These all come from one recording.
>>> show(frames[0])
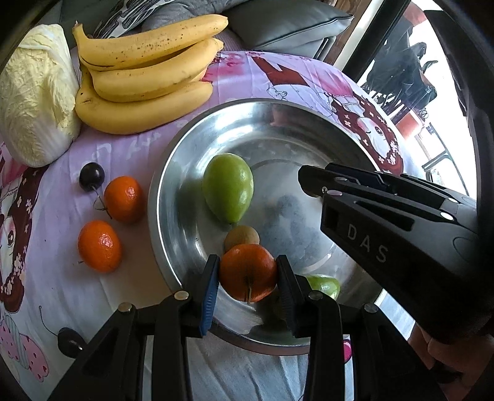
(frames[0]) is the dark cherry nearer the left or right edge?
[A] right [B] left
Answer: [B] left
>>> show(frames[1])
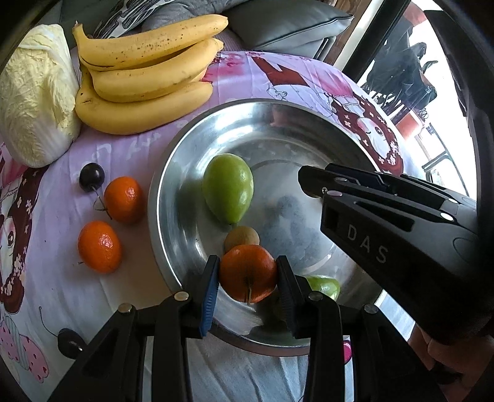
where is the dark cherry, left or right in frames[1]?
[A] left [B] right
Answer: [A] left
